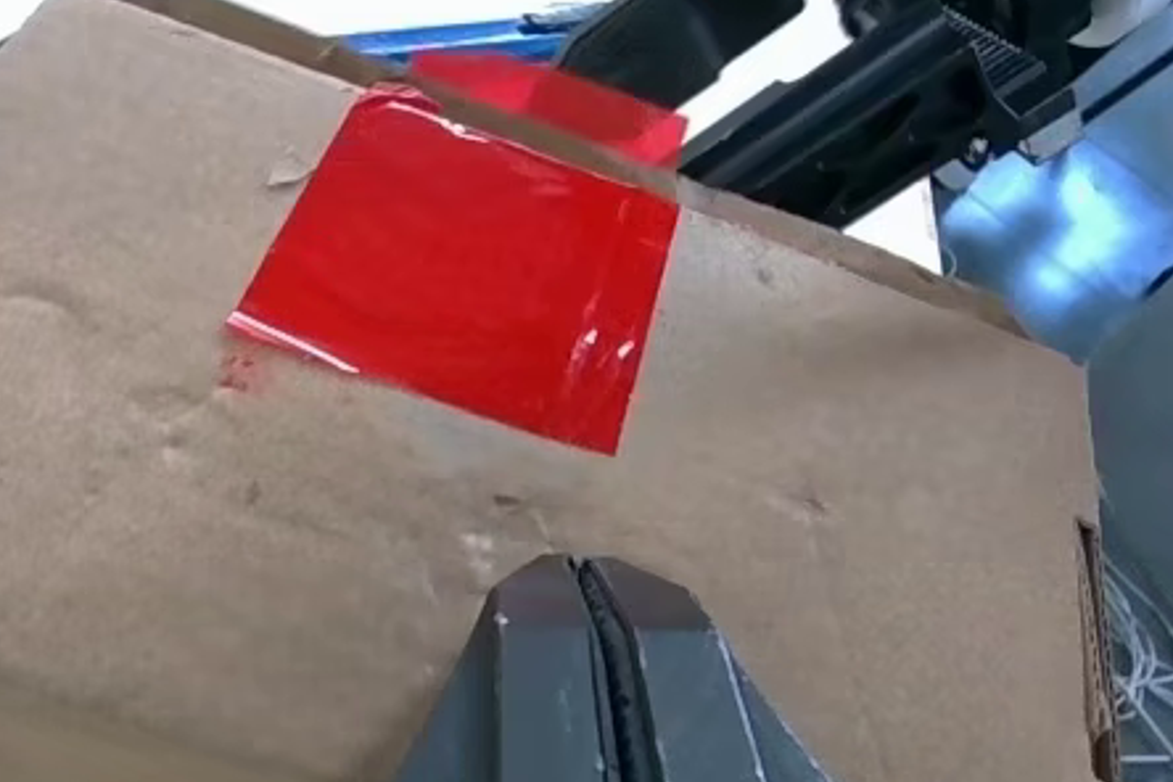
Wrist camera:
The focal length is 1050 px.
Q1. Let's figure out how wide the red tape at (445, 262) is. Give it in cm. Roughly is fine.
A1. approximately 4 cm

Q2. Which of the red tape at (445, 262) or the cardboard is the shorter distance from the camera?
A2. the cardboard

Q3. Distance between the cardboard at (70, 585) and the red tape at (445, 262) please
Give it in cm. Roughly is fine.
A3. approximately 6 cm

